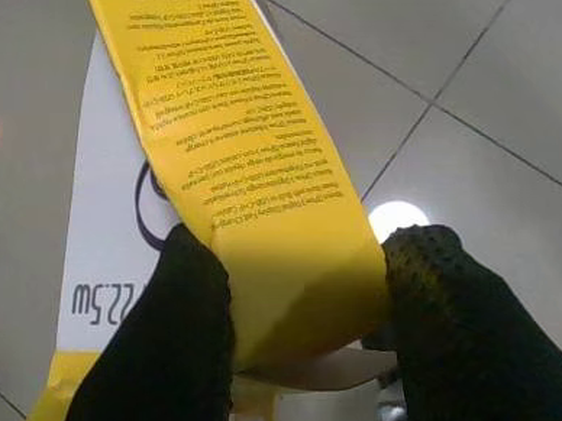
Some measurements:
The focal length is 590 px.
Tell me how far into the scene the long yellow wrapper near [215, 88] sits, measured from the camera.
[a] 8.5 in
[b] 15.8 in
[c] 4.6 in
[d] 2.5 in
c
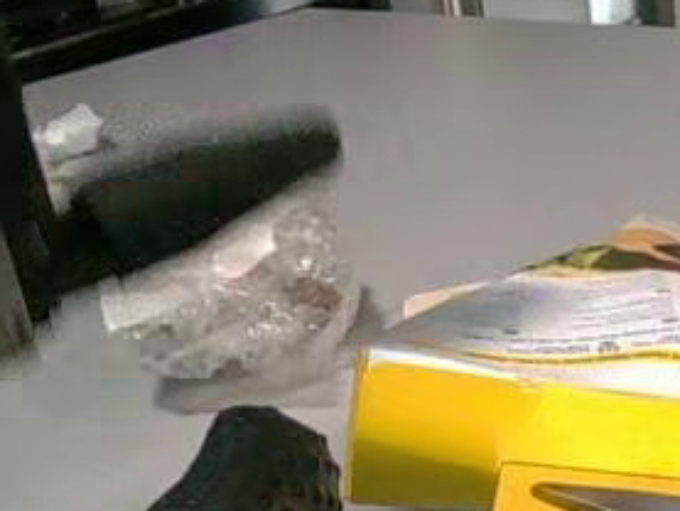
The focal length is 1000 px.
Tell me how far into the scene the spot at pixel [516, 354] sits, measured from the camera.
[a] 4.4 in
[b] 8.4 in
b
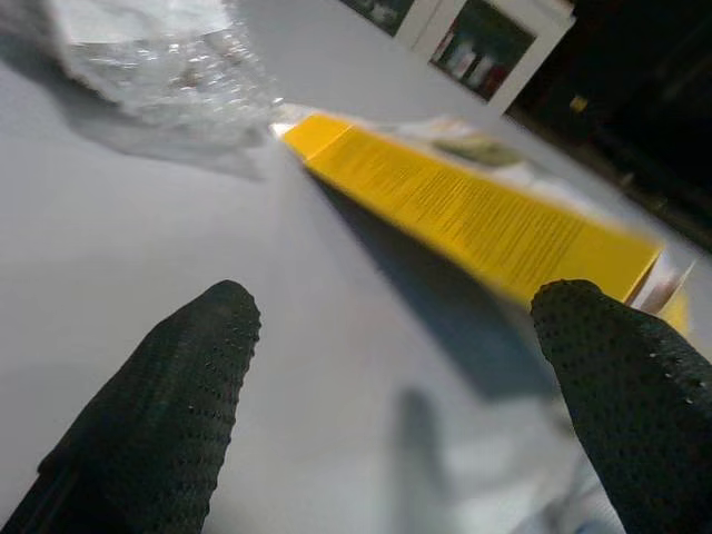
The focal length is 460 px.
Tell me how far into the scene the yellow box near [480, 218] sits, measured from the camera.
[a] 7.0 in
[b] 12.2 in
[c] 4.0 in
a
